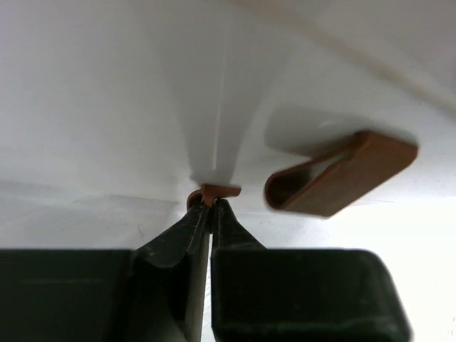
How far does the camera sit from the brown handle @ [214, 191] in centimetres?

15.0

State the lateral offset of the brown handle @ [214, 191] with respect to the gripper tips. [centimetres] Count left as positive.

-0.1

